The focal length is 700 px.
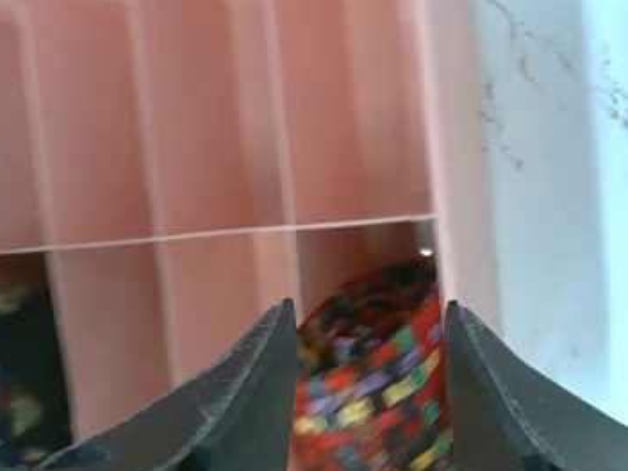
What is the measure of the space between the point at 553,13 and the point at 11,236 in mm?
259

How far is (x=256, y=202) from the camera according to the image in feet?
1.073

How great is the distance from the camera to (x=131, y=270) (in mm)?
326

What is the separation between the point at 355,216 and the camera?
11.48 inches

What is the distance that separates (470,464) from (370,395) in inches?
3.92

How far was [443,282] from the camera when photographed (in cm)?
20.7

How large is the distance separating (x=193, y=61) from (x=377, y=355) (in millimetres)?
161

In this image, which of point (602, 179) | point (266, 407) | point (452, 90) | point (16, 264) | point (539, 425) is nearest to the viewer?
point (539, 425)

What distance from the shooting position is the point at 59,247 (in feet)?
0.987

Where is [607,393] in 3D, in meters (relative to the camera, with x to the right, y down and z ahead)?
(0.117, 0.063, 0.268)

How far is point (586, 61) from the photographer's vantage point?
0.854ft

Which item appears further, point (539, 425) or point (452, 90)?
point (452, 90)

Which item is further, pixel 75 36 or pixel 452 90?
pixel 75 36

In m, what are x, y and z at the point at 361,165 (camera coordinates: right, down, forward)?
(0.021, -0.031, 0.305)

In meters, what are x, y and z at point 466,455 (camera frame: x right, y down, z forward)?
(0.025, 0.035, 0.110)

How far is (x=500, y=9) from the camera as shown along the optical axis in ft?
0.898

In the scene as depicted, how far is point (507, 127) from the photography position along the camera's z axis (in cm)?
27.7

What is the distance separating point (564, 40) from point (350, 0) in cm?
9.4

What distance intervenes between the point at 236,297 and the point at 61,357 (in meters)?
0.077

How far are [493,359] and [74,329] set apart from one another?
236 mm

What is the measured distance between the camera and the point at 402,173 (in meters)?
0.298

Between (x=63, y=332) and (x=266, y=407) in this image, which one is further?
(x=63, y=332)

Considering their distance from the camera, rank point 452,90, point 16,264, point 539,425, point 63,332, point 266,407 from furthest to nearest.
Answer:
point 16,264, point 63,332, point 452,90, point 266,407, point 539,425
